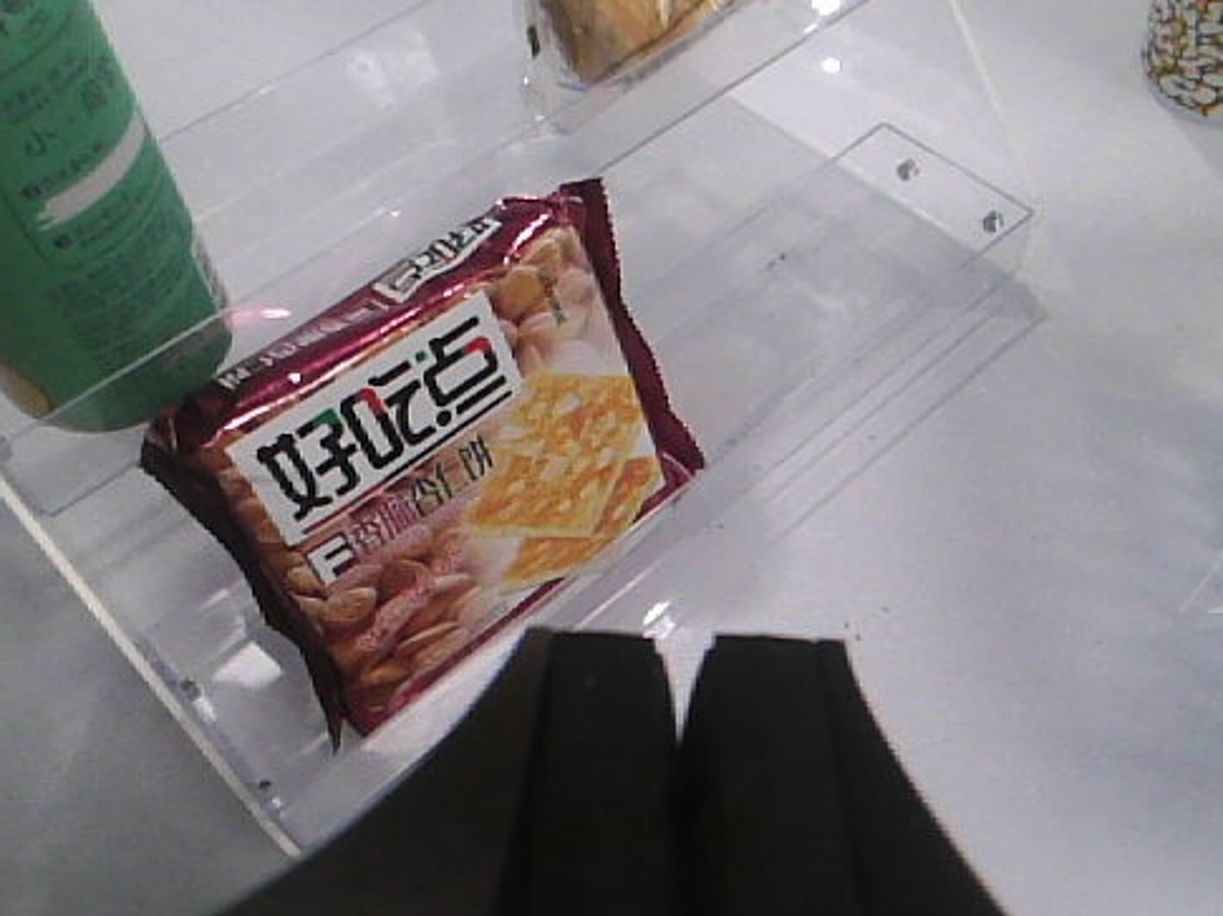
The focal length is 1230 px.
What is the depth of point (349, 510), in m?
0.337
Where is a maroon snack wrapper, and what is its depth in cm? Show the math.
Location: (450, 442)
Endpoints: (250, 584), (630, 317)
Span in pixels = sqrt((630 - 250)^2 + (584 - 317)^2) = 464 px
Real span ≈ 13.6 cm
Depth = focal length * real span / span in pixels = 1230 * 13.6 / 464 = 36.1 cm
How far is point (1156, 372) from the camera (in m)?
0.473
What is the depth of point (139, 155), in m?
0.306
